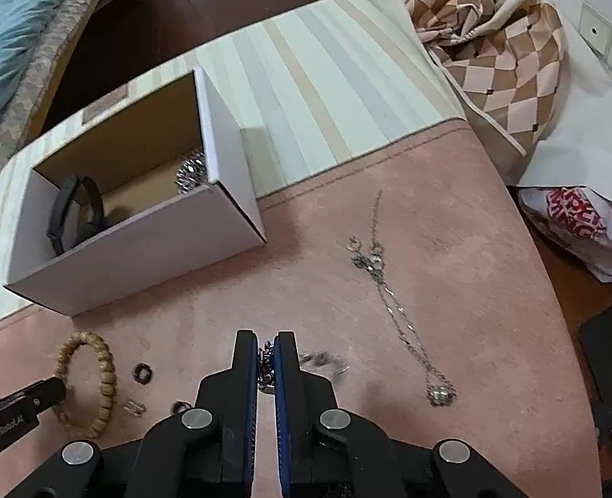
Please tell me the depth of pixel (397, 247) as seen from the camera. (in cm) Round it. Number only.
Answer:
22
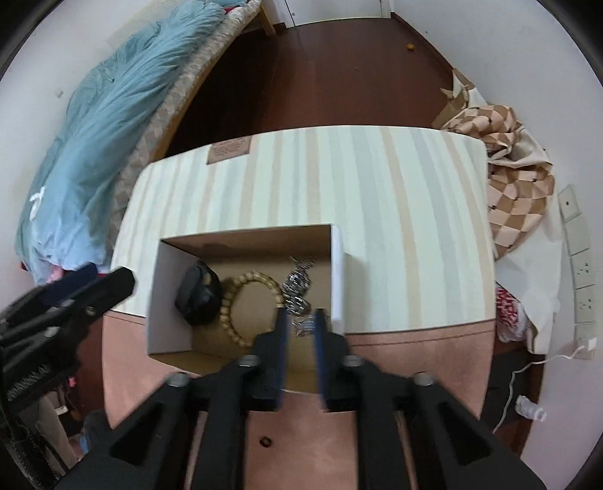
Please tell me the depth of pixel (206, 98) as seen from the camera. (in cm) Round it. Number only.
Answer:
115
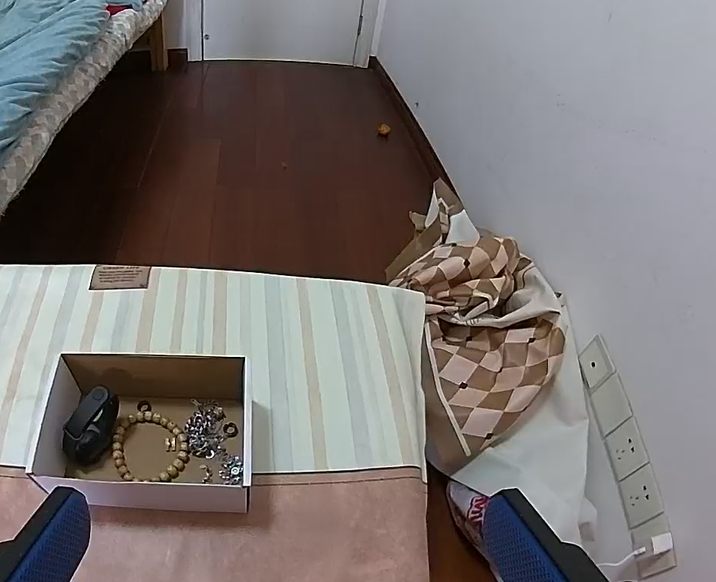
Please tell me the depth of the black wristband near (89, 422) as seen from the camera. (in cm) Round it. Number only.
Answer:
34
